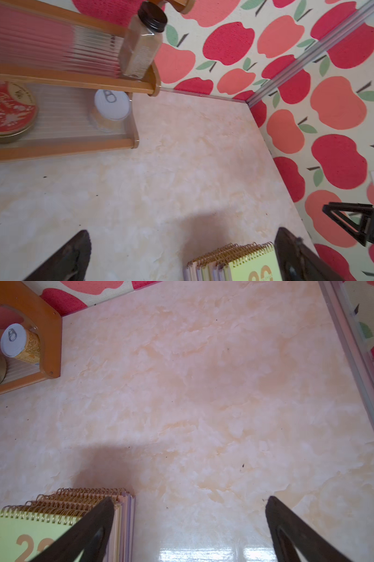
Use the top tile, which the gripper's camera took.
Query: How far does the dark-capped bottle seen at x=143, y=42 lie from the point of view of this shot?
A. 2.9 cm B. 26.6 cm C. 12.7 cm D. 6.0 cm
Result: B
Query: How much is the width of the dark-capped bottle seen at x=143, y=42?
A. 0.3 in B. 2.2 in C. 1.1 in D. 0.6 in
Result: B
